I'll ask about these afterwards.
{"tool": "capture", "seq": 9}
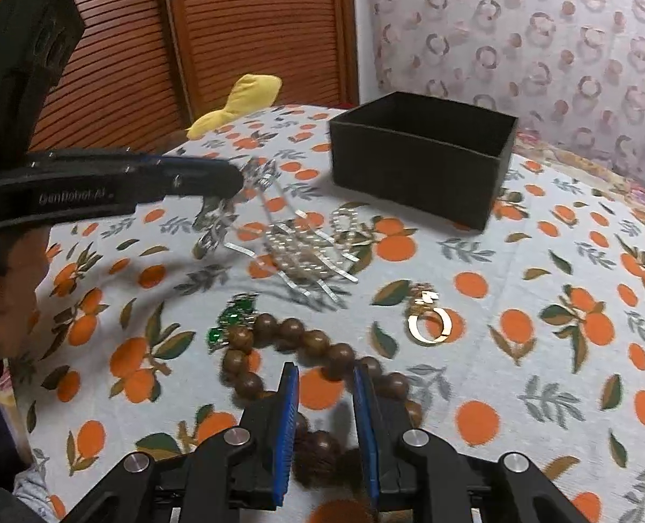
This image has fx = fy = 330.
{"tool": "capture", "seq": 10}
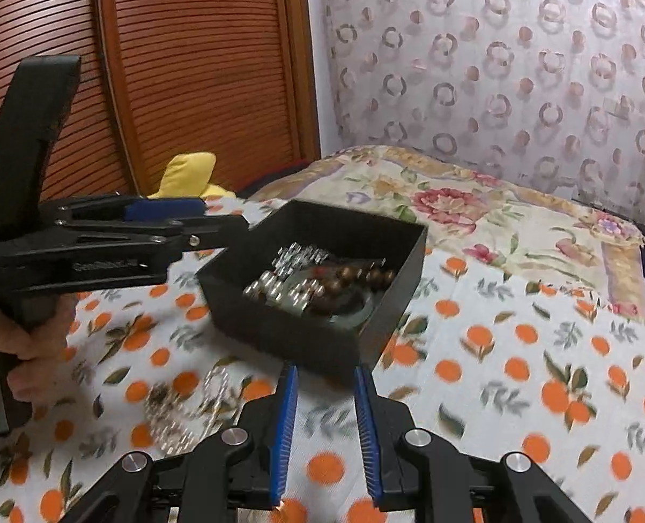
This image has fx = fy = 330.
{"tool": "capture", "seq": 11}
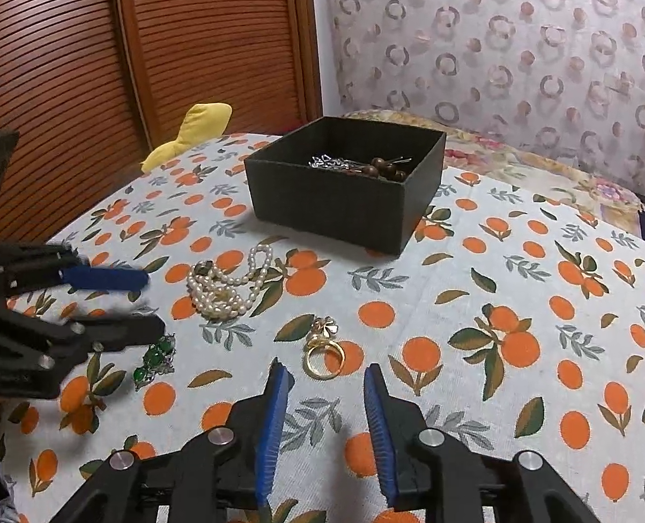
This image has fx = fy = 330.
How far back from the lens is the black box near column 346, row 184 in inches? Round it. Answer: 8
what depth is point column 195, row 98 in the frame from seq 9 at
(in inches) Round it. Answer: 31
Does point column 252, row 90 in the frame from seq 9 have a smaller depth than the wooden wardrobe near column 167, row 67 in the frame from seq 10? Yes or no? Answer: Yes
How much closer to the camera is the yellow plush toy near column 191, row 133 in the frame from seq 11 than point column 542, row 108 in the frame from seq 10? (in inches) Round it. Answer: 32
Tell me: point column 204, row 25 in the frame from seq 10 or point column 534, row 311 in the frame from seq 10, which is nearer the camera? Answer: point column 534, row 311 in the frame from seq 10
